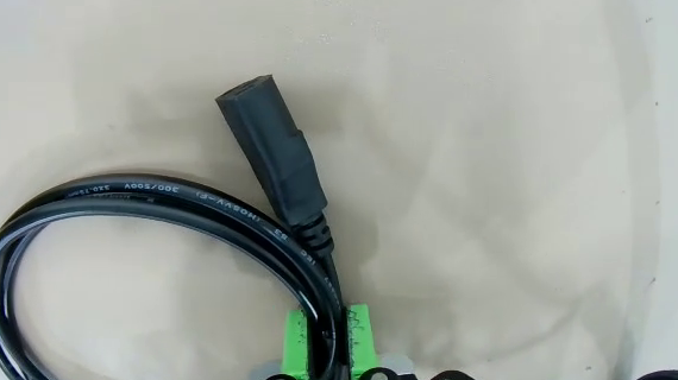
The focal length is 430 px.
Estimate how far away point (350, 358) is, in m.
0.118
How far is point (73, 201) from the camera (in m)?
0.127
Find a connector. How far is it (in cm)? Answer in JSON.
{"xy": [256, 113], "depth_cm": 11.4}
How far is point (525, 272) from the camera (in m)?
0.164
